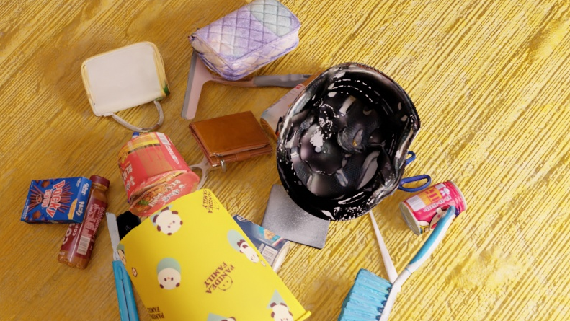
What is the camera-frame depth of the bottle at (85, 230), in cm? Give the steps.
Edge pixels: (100, 176), (71, 266)
Real size across the view ≈ 17.9 cm
Size in the image = sqrt((100 - 71)^2 + (266 - 176)^2) = 95 px
Focal length ≈ 660 px
Depth = focal length * real size / size in the image = 660 * 17.9 / 95 = 124.4 cm
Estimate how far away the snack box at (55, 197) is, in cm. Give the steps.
Edge pixels: (25, 200), (88, 200)
Real size across the view ≈ 11.9 cm
Size in the image = 88 - 25 = 63 px
Depth = focal length * real size / size in the image = 660 * 11.9 / 63 = 124.7 cm
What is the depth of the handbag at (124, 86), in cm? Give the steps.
Edge pixels: (135, 43), (135, 132)
Real size across the view ≈ 18.1 cm
Size in the image = 132 - 43 = 89 px
Depth = focal length * real size / size in the image = 660 * 18.1 / 89 = 134.2 cm
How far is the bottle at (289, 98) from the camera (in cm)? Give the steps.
Edge pixels: (321, 71), (274, 140)
Real size across the view ≈ 15.7 cm
Size in the image = sqrt((321 - 274)^2 + (140 - 71)^2) = 83 px
Depth = focal length * real size / size in the image = 660 * 15.7 / 83 = 124.8 cm
